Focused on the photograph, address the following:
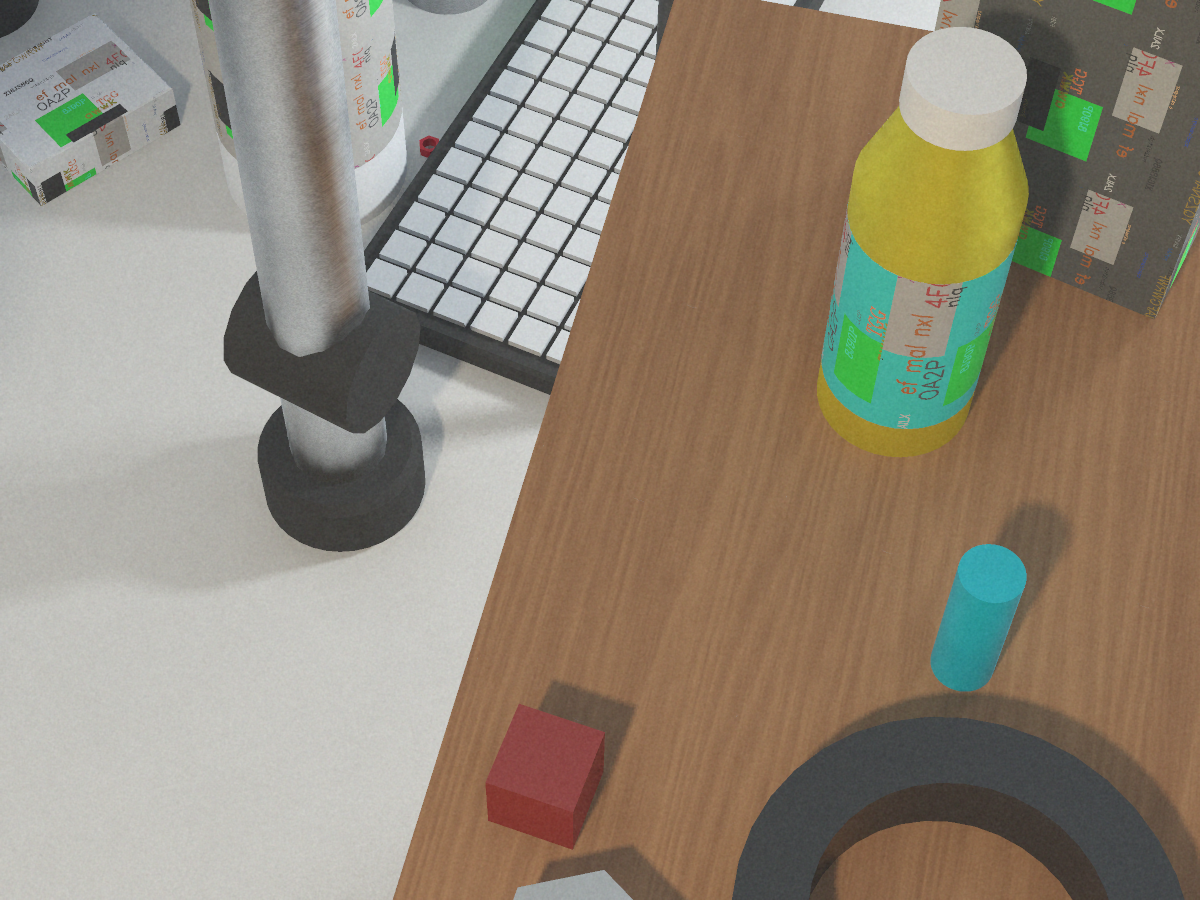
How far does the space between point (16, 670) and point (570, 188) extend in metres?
0.339

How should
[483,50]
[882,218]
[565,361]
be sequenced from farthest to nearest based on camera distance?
1. [483,50]
2. [565,361]
3. [882,218]

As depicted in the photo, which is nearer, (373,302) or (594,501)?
(594,501)

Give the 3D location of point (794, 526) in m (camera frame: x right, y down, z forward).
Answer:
(0.057, 0.022, 0.606)

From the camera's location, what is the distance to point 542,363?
933 mm

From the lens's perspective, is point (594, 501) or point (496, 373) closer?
point (594, 501)

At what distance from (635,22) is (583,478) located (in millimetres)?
492

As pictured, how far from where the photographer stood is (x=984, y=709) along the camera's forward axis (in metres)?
0.574

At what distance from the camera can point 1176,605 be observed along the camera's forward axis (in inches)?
23.34

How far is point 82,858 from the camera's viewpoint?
2.669 ft

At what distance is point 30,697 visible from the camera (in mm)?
852

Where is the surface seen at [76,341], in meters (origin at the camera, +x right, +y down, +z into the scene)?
(-0.240, -0.050, 0.953)

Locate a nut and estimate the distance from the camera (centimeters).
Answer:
[427,142], 102.0 centimeters

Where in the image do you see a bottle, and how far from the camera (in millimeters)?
(926,248), 540 millimeters

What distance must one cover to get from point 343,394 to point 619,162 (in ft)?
0.841

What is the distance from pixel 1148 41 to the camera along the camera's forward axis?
1.862ft

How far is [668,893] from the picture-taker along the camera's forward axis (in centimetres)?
54.3

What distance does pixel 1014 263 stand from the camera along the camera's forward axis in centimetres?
66.2

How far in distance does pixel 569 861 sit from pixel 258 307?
32.8cm
